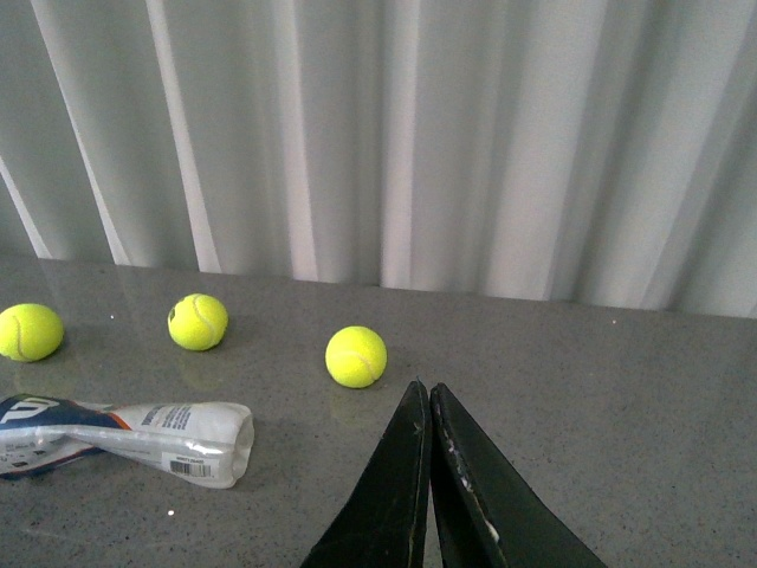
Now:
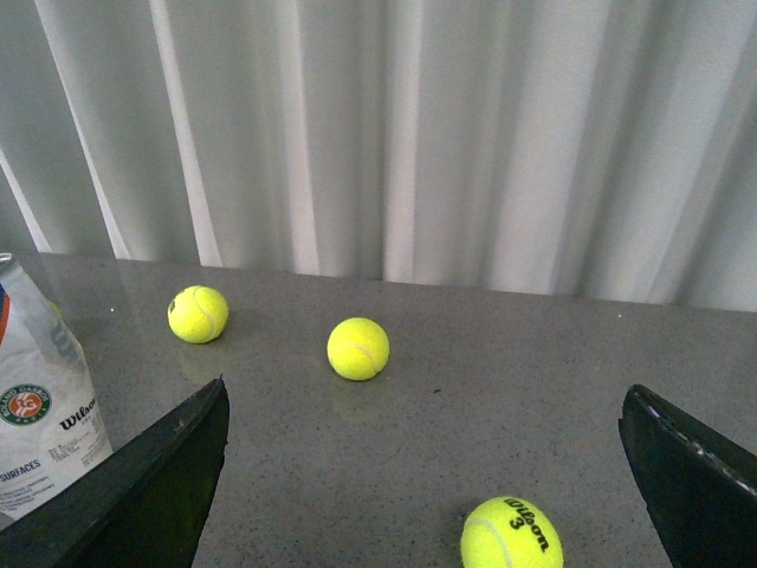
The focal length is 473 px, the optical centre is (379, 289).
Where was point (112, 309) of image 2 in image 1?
[113, 316]
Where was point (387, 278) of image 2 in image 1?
[384, 284]
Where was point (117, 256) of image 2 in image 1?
[116, 262]
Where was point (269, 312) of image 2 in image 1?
[267, 319]
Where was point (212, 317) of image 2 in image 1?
[211, 325]
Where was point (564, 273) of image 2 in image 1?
[560, 279]
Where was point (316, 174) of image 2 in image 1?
[314, 182]
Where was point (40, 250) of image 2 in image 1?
[40, 256]
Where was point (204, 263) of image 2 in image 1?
[203, 269]
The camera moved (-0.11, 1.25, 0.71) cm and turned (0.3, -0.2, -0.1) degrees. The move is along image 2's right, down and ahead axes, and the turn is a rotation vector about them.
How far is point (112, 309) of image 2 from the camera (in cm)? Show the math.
Same point in image 1: (113, 316)
Lens distortion: small
With the camera's turn undone = (113, 316) rotated by (-0.3, 0.2, 0.1) degrees = (115, 318)
Disparity in y = 318 - 309 = 9 px, too small to triangulate
Depth ~ 63.0 cm
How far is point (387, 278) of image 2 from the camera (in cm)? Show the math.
Same point in image 1: (384, 284)
Lens distortion: small
With the camera's turn undone = (384, 284) rotated by (-0.3, 0.2, 0.1) degrees = (386, 286)
Disparity in y = 286 - 278 = 8 px, too small to triangulate
Depth ~ 72.6 cm
